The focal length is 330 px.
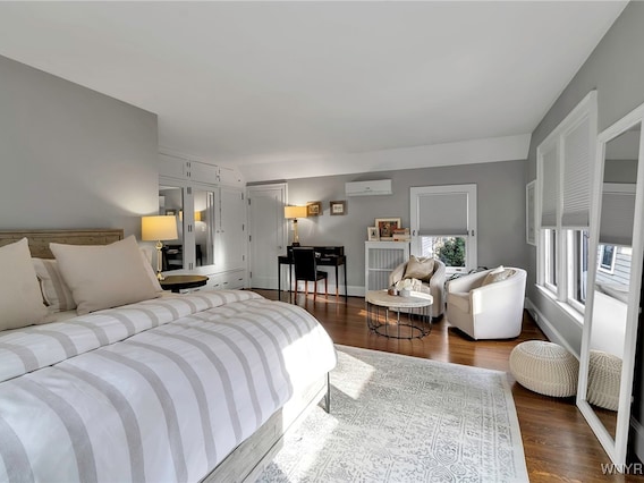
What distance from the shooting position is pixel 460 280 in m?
4.10

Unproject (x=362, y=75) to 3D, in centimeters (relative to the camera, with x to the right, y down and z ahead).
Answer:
(32, -136, 273)

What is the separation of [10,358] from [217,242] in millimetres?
5058

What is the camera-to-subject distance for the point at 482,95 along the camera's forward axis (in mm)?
3245

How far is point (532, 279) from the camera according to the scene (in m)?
4.66

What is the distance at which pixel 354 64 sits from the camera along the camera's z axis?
254cm

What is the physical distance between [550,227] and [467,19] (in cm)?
250

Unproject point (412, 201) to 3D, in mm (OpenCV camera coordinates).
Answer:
(1492, -671, 5597)

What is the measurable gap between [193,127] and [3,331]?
298 cm

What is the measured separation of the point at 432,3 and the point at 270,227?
516 cm

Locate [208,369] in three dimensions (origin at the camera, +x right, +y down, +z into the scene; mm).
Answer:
(-429, 478, 1218)

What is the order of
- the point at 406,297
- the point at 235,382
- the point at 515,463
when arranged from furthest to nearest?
the point at 406,297 > the point at 515,463 > the point at 235,382

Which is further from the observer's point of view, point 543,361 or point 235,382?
point 543,361

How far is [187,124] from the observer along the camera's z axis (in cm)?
380

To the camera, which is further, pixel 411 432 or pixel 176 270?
pixel 176 270

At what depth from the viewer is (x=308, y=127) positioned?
160 inches

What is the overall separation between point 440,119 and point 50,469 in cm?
425

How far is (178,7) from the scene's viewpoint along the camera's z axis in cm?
182

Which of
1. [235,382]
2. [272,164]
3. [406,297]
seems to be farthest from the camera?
[272,164]

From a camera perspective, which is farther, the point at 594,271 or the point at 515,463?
the point at 594,271

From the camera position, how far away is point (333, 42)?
2.24 metres

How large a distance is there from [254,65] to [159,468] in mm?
2548

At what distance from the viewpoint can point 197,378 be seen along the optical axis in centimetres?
116
